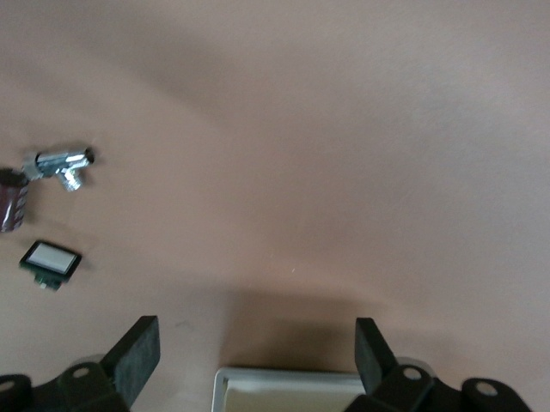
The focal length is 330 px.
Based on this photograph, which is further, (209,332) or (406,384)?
(209,332)

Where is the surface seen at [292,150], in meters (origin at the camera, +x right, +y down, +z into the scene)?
(0.014, -0.056, 0.316)

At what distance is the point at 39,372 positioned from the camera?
1.709 feet

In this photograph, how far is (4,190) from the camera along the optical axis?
30.9 cm

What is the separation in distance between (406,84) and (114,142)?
0.27 meters

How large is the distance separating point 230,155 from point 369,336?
0.751 ft

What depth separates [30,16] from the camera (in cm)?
25.0

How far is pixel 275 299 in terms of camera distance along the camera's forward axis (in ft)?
1.43

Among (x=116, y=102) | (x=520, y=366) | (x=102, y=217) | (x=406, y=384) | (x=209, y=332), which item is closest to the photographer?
(x=406, y=384)

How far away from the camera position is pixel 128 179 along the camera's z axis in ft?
1.08

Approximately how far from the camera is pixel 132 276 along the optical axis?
40.7cm

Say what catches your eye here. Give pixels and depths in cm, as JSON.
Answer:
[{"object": "drawer", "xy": [292, 386], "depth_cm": 51.7}, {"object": "shiny metal fitting", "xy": [61, 163], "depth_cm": 29.9}]

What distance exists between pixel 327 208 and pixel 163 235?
0.604 ft

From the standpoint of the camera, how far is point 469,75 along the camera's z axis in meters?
0.28

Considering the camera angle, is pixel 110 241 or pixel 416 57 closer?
pixel 416 57

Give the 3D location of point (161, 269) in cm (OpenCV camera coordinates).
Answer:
(-14.1, 7.3, 40.2)

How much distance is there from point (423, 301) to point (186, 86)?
1.284 ft

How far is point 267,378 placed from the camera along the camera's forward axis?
1.678 feet
